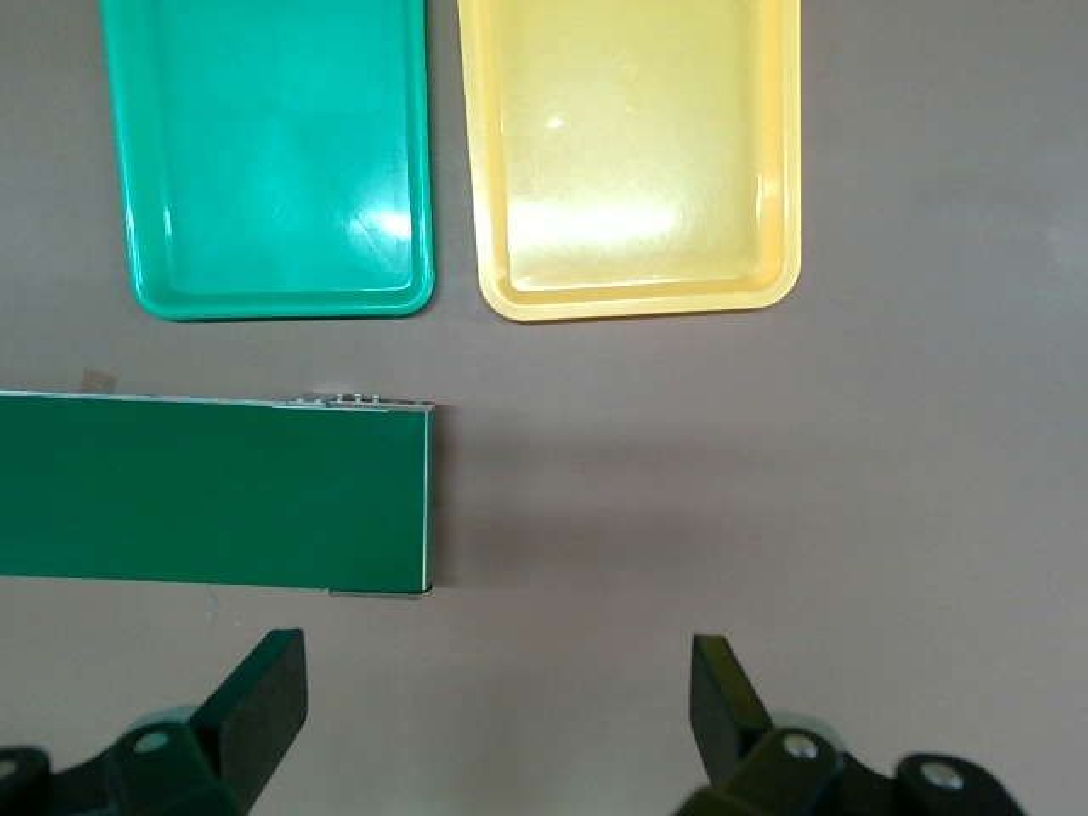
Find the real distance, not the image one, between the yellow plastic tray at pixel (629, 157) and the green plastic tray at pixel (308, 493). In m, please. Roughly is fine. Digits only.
0.38
